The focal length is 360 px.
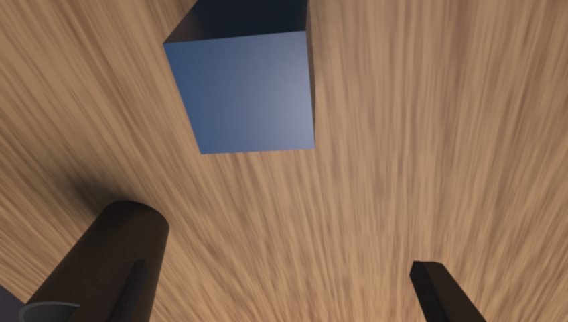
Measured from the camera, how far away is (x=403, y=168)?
0.25 metres

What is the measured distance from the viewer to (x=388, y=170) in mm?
254

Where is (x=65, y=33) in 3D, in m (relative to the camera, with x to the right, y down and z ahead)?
(-0.124, -0.073, 0.204)

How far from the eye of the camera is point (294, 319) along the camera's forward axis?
16.20 inches

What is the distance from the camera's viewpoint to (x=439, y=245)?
0.30 meters

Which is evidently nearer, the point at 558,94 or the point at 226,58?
the point at 226,58

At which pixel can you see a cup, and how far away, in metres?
(96, 255), 0.246 metres

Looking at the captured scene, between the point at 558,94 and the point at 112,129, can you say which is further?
the point at 112,129

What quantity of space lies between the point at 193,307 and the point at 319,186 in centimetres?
24.2

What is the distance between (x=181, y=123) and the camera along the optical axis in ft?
0.79

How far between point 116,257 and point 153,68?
5.25 inches

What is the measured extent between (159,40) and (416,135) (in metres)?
0.17

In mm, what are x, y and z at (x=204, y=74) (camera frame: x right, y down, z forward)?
(-33, -36, 150)

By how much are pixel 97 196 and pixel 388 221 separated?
239mm

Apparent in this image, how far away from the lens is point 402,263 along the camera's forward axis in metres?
0.33

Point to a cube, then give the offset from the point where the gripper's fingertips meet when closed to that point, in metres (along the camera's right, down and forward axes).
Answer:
(246,74), offset (-0.014, -0.069, 0.037)

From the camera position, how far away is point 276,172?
0.26 meters

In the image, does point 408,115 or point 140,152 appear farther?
point 140,152

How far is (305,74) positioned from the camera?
5.79 inches
